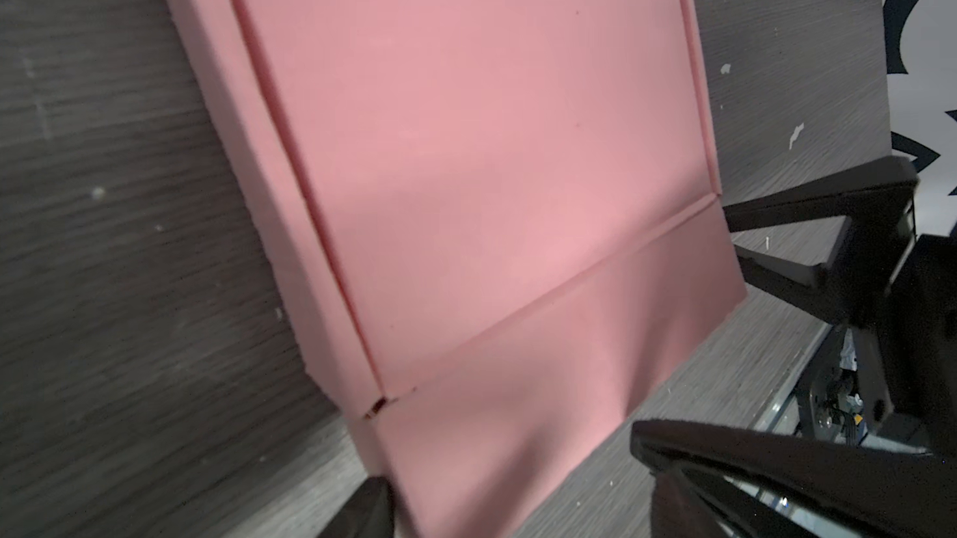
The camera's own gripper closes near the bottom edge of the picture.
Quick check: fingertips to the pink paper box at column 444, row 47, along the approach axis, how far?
I'd say 4.6 centimeters.
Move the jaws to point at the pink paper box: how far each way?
That's 1.5 centimeters left and 8.2 centimeters up.
